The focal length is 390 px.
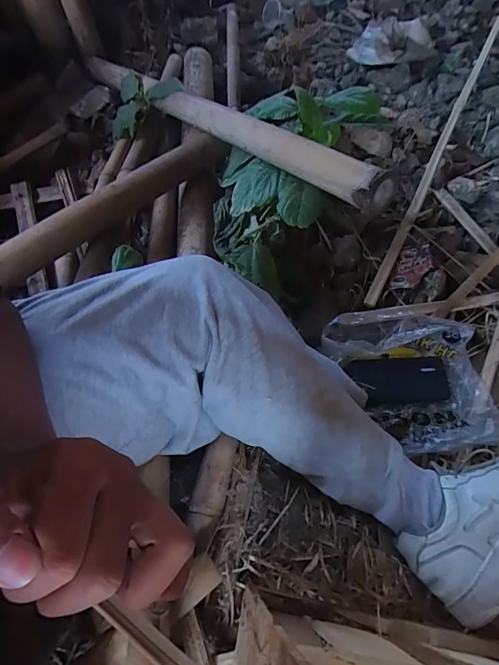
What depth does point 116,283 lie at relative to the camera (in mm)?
464

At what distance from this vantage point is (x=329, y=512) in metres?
0.589

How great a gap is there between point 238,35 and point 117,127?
1.907 ft

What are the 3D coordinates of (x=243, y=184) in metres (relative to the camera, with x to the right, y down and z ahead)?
(-0.011, -0.258, 0.678)

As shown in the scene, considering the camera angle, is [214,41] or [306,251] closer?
[306,251]

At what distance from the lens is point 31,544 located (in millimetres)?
149

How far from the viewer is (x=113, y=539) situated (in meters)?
0.167

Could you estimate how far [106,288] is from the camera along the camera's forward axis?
1.507ft

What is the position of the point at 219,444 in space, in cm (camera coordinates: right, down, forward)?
(-4.5, 17.1, 59.1)

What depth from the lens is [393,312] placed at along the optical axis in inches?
28.03

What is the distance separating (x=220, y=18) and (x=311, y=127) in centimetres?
88.2

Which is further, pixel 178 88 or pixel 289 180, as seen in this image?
pixel 178 88

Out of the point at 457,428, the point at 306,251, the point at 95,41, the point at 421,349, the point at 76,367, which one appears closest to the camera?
the point at 76,367

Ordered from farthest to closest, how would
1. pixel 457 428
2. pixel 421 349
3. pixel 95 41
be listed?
pixel 95 41
pixel 421 349
pixel 457 428

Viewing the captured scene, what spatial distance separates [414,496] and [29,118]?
1133mm

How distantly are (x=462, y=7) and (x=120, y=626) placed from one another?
164.7 centimetres

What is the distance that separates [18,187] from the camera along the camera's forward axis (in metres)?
0.760

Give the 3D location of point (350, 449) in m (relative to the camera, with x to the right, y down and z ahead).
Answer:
(0.127, 0.147, 0.486)

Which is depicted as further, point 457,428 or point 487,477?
point 457,428

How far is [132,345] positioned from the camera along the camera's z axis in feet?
1.427

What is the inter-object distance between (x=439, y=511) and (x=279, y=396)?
0.250 metres

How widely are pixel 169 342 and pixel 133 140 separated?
57.9 cm

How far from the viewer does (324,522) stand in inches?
22.93
